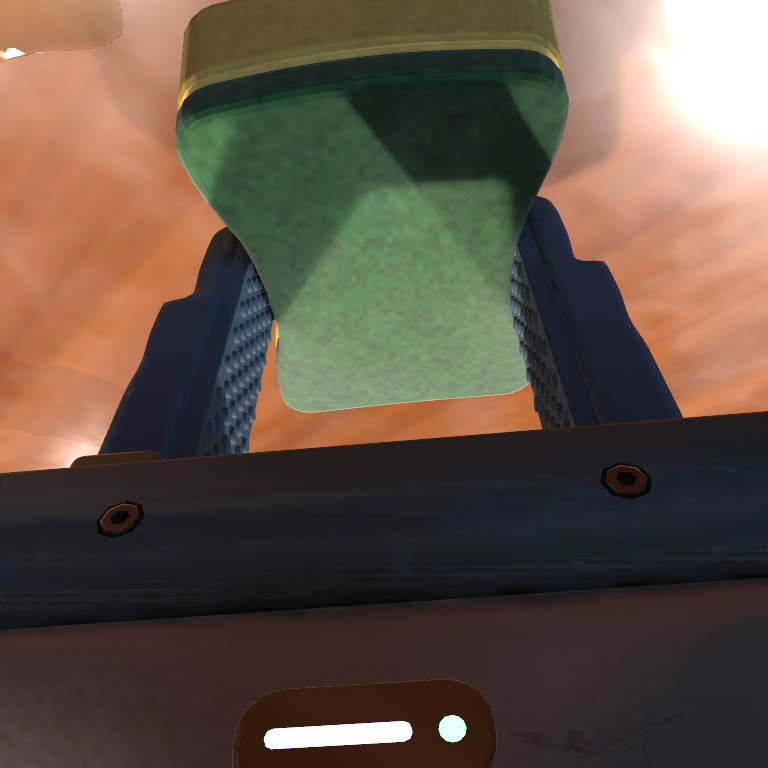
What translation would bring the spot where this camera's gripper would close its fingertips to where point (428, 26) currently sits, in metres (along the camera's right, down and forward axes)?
(0.007, -0.028, -0.045)

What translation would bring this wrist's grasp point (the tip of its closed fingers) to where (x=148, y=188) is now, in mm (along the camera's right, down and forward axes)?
(-67, -27, 48)

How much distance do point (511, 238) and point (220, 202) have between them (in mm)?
53

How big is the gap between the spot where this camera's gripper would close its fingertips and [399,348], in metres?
0.022

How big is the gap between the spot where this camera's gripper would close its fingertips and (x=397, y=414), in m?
0.169

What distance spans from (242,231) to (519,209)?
0.050m

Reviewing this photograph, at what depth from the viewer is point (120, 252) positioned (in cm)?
23.1

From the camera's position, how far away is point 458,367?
177 millimetres

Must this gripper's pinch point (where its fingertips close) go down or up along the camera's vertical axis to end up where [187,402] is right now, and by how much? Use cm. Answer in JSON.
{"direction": "down", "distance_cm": 3.2}

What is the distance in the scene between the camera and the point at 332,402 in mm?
188

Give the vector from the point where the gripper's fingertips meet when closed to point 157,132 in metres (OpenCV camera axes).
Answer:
(-0.060, -0.037, 0.031)

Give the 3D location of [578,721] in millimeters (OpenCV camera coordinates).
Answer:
(14, 24, 53)

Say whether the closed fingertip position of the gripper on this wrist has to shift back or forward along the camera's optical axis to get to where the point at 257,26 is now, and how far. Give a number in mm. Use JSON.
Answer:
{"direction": "back", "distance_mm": 39}

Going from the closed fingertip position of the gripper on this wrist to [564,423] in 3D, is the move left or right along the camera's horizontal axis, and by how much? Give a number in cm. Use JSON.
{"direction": "right", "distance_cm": 2.5}

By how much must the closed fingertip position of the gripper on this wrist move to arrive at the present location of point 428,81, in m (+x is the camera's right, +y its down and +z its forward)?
(0.007, -0.017, -0.051)

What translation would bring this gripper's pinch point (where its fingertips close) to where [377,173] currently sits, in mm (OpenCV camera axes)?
(-1, -7, -37)

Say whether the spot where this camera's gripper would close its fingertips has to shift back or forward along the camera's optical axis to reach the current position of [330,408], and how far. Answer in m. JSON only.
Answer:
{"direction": "forward", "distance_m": 0.029}

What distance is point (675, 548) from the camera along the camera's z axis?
0.065 metres

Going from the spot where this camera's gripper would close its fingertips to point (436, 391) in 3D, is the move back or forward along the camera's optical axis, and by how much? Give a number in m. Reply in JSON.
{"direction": "forward", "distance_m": 0.026}

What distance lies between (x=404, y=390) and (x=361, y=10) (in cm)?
9.1
